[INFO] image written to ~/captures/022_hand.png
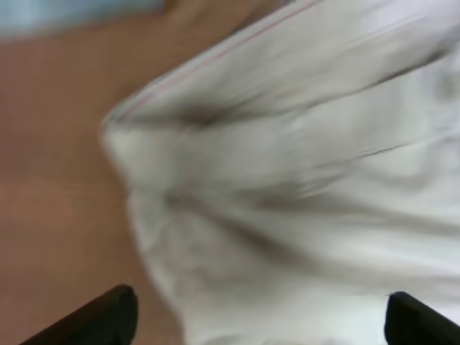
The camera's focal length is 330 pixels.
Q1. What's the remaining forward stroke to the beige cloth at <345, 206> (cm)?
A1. 13.8 cm

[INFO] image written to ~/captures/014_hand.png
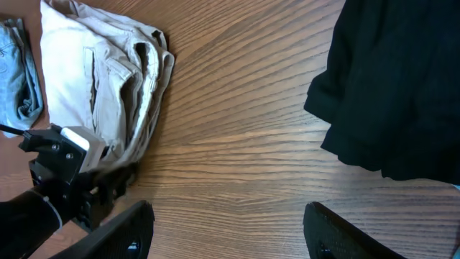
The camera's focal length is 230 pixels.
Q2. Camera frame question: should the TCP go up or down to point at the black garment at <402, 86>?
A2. Up

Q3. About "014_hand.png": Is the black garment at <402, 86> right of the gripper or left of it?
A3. Right

